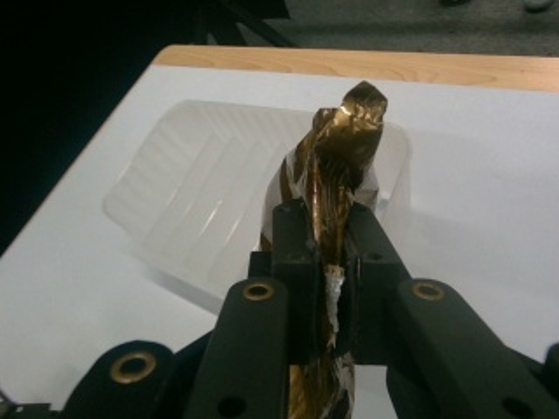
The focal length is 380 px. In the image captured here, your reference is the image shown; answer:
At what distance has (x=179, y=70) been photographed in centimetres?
56.1

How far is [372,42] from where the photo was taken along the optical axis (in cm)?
137.3

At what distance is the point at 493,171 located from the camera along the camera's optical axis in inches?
11.69

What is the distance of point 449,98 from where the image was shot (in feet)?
1.137

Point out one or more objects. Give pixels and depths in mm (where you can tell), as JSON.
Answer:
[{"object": "gold foil packet", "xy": [339, 161], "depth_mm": 95}, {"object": "clear tray", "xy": [194, 198]}]

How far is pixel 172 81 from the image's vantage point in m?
0.553

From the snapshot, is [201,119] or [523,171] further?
[201,119]

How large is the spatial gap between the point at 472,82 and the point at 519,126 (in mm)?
82

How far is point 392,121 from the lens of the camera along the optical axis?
0.360 m

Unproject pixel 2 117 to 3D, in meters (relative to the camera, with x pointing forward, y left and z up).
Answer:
(0.574, 0.417, 0.138)

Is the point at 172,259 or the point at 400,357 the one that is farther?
the point at 172,259

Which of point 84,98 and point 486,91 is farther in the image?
point 84,98

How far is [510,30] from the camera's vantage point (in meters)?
1.159

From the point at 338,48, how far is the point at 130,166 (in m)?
1.282

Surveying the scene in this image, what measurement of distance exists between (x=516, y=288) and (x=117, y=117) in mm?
535

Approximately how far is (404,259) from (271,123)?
0.152 m

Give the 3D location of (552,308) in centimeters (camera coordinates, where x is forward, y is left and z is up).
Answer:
(23.8, -17.5, -6.3)

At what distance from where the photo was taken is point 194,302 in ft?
1.144
